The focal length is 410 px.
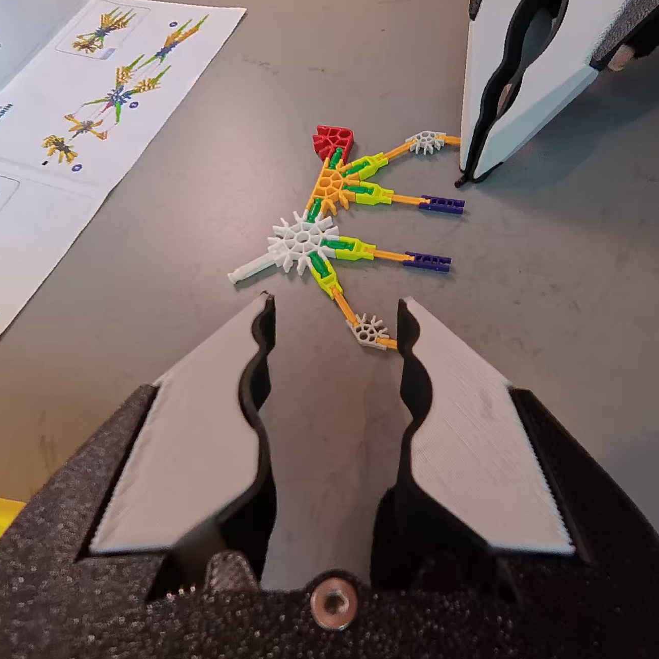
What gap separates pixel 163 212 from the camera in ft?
0.81

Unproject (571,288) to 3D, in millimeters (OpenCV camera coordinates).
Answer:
(114, -19, 187)

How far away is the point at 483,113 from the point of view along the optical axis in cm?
20.0

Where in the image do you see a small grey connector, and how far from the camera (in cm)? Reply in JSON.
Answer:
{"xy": [369, 331], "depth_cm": 19.0}

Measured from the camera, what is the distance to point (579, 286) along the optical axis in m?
0.19

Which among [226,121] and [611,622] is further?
[226,121]

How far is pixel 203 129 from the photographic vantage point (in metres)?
0.27

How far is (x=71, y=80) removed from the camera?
0.32 m

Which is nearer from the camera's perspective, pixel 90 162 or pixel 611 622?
pixel 611 622

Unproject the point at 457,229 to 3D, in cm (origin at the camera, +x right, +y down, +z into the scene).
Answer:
(6.7, -5.1, 21.1)

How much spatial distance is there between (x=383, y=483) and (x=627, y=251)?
15.8 centimetres

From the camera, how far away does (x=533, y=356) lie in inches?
6.92

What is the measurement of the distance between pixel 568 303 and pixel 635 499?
0.08m

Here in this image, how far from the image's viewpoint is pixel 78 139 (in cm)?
28.6

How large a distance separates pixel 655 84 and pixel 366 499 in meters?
0.28

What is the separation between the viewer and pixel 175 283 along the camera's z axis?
0.22 m

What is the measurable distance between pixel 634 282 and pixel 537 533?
0.559 feet
